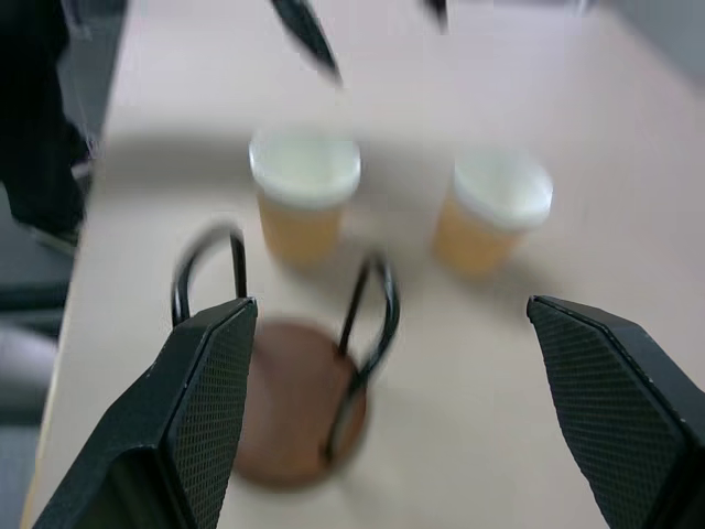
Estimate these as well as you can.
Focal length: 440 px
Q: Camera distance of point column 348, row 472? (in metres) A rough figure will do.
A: 0.26 meters
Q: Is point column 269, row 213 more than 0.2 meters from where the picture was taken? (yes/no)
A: yes
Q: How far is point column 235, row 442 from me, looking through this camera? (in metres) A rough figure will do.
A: 0.08 meters
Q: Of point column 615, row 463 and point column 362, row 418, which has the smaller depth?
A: point column 615, row 463
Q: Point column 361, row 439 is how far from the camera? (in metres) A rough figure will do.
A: 0.27 meters
